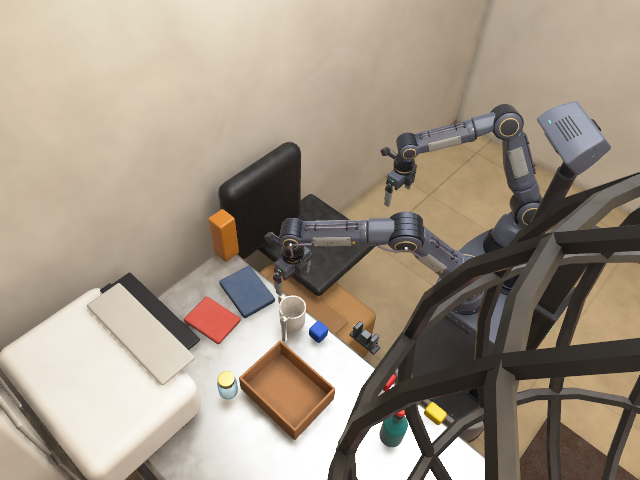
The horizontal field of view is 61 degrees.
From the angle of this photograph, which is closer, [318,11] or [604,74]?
[318,11]

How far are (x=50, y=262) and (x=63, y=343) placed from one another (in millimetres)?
318

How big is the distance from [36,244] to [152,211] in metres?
0.428

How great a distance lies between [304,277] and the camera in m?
2.364

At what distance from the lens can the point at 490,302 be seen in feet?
1.919

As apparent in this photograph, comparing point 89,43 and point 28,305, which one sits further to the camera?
point 28,305

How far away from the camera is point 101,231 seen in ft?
6.088

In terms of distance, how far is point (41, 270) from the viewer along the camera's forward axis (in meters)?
1.751

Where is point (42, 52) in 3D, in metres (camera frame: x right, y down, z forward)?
(-0.701, -0.474, 1.361)

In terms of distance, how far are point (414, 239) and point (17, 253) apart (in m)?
1.193

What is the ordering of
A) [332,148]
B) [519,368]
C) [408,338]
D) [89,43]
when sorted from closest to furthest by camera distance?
[519,368]
[408,338]
[89,43]
[332,148]

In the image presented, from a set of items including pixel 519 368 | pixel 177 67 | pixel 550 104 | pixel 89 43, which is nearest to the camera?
pixel 519 368

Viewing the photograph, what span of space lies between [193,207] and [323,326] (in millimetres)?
761

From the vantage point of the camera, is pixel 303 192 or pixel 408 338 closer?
pixel 408 338

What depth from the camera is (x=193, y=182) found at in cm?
207.8

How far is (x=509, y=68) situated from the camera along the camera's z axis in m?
3.340

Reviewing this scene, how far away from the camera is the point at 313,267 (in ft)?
7.872

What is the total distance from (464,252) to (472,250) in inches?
1.28

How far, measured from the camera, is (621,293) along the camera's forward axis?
2.947 m

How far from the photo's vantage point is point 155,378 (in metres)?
1.512

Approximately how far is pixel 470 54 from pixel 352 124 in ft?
3.858

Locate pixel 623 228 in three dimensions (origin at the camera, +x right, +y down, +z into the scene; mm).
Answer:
(164, -6, 292)

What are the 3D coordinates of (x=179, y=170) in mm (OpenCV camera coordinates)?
(-517, -256, 1982)
